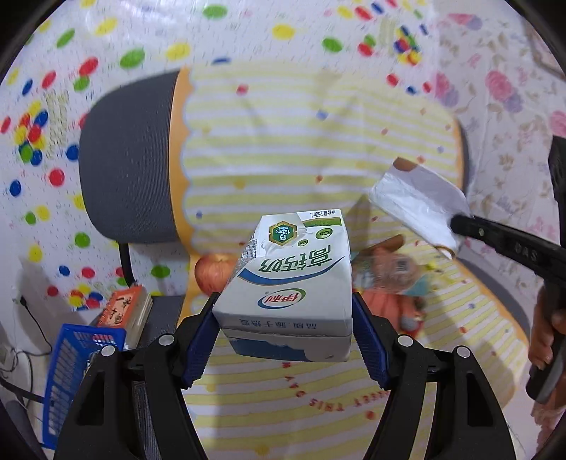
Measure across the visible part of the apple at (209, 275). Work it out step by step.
Physical size: about 6.2 cm
Opposite edges: (201, 291), (221, 254)
Size in pixels = sqrt((221 - 201)^2 + (291 - 254)^2) = 42 px
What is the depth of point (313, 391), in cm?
19.1
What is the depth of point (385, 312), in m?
0.256
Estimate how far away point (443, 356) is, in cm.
6.1
